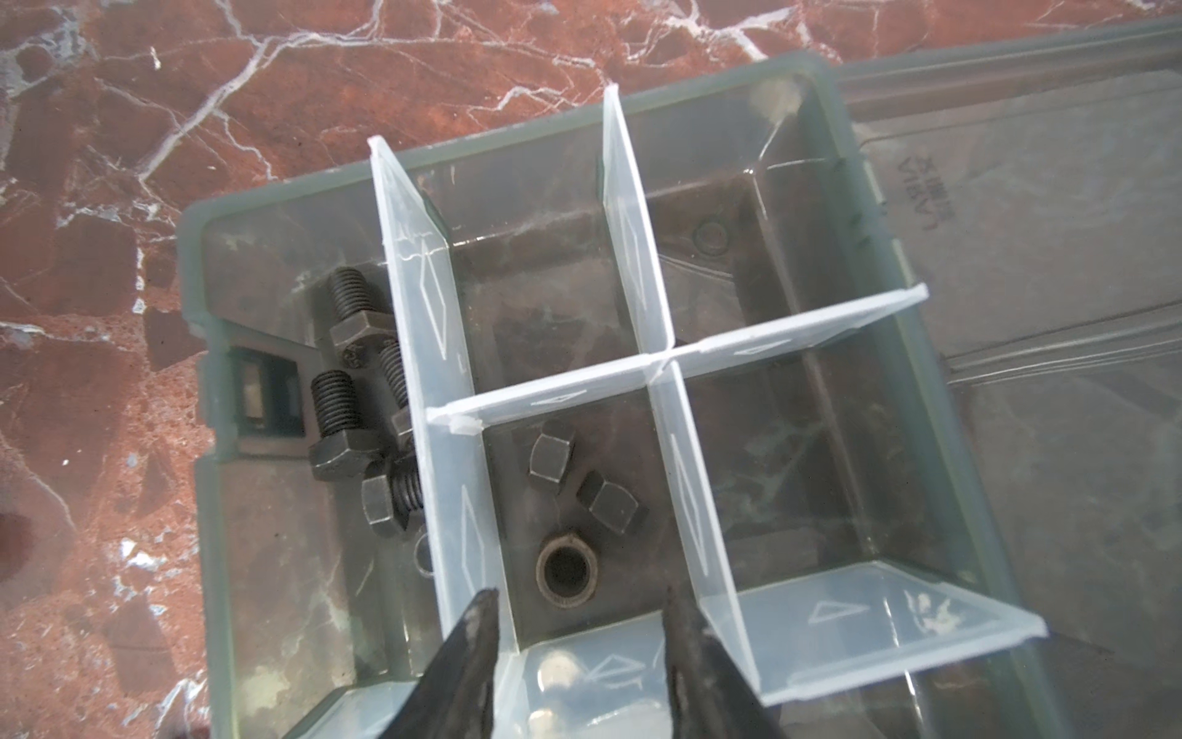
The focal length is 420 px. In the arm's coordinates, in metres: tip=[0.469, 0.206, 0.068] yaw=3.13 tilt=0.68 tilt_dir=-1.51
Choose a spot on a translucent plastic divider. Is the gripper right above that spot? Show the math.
Translucent plastic divider: pixel (423, 287)
Spot straight below the gripper: (579, 564)
Error right in the image ≈ -0.043 m
Error up in the image ≈ 0.078 m
Image right, in the arm's axes = (cos(yaw), sin(yaw)) = (cos(3.13), sin(3.13)) = (-1.000, 0.012)
Image up, in the arm's axes = (-sin(yaw), cos(yaw)) = (-0.012, -1.000)
Move = error right × image right + error up × image up = -0.043 × (-1.000, 0.012) + 0.078 × (-0.012, -1.000) = (0.042, -0.079) m
Goal = tip + move = (0.469, 0.206) + (0.042, -0.079) = (0.511, 0.127) m
Length of the move = √(0.042² + (-0.079)²) = 0.089 m
Lined up (within 0.02 m)? 0.089 ≥ 0.02, so no
